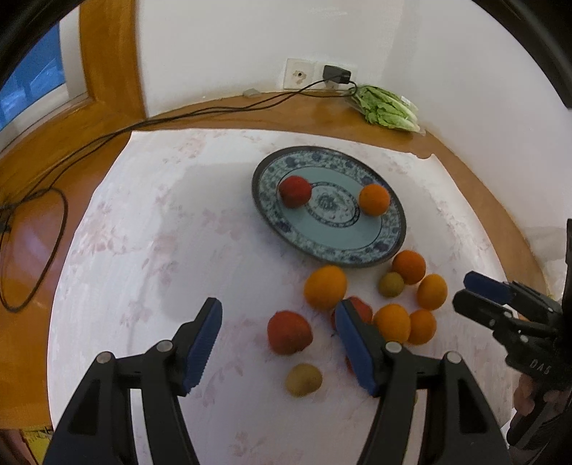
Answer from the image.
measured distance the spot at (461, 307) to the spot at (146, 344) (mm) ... 237
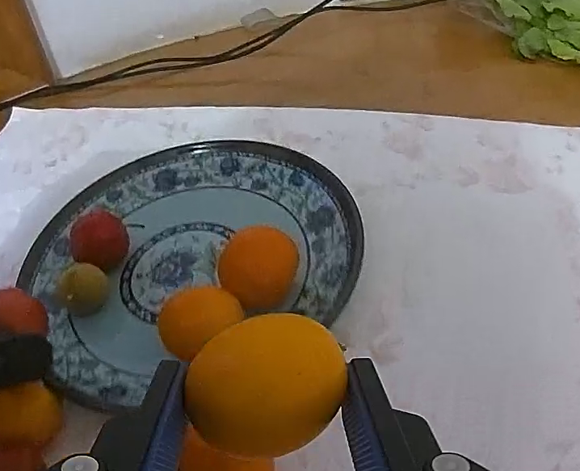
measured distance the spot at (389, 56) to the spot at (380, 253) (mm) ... 242
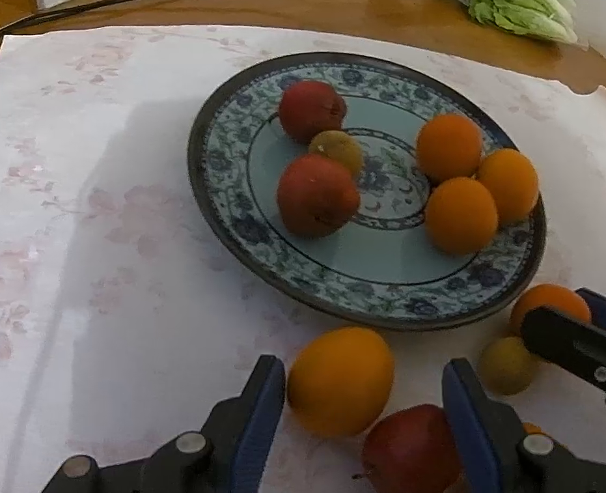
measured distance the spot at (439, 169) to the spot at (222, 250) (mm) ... 105
